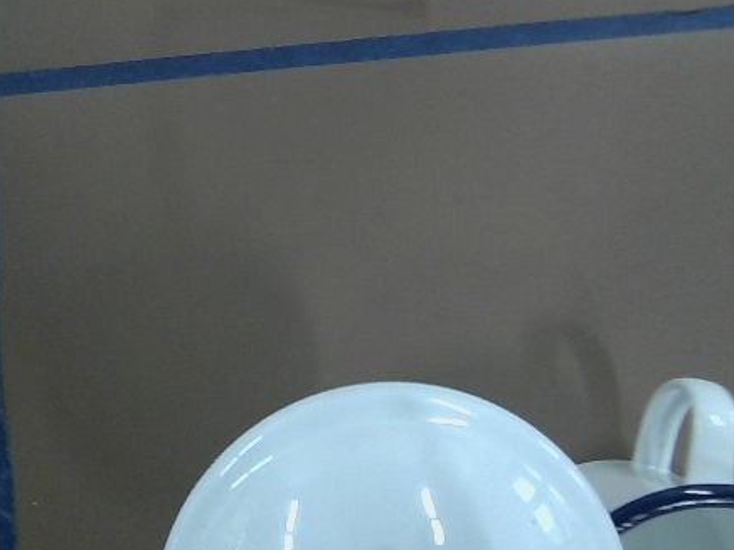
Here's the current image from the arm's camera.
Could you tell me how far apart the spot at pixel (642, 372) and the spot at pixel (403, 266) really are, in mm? I'd say 106 millimeters.
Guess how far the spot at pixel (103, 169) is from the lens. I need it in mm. That's 330 millimeters.
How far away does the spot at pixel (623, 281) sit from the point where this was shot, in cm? Its depth is about 32.3 centimeters.
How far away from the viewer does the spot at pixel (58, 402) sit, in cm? About 32.2 centimeters from the camera.
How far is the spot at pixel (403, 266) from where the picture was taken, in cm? Its depth is about 32.5 centimeters.
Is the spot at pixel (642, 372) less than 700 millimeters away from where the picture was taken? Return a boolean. True
